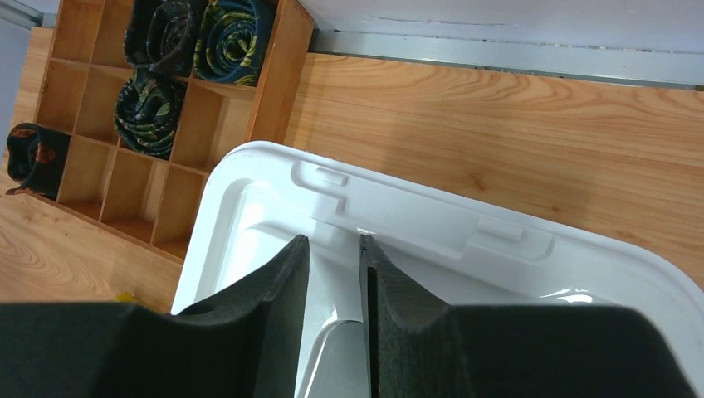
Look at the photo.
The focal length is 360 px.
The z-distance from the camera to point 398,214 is 14 cm.
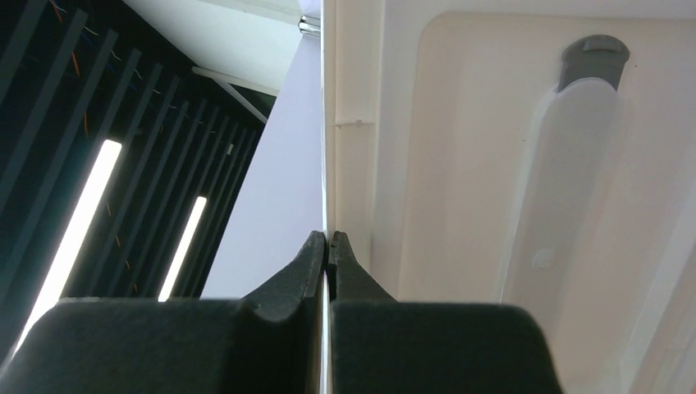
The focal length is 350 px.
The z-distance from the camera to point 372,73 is 11 cm.
